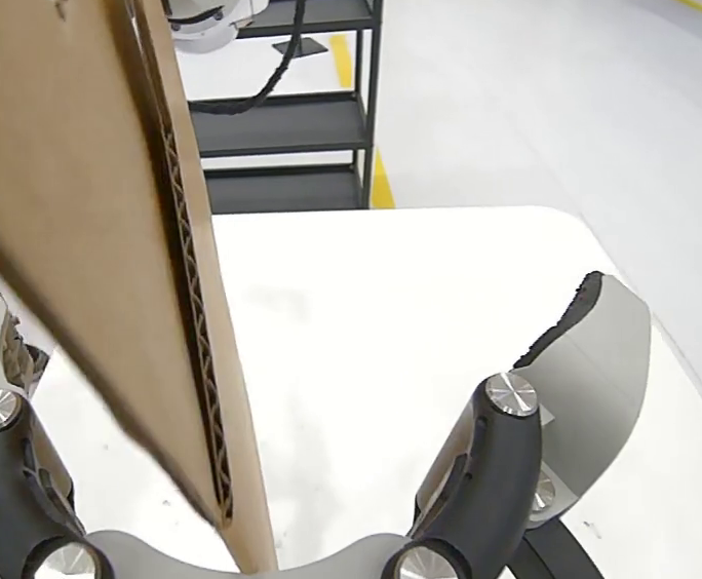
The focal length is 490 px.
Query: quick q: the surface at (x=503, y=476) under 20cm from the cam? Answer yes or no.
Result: yes
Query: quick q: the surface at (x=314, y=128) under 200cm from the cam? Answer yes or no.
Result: yes
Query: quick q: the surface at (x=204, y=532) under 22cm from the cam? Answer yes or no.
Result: no
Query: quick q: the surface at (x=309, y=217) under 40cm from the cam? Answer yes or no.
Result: no
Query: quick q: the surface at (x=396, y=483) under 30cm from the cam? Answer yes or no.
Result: no
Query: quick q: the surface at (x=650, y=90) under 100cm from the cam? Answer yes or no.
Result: no
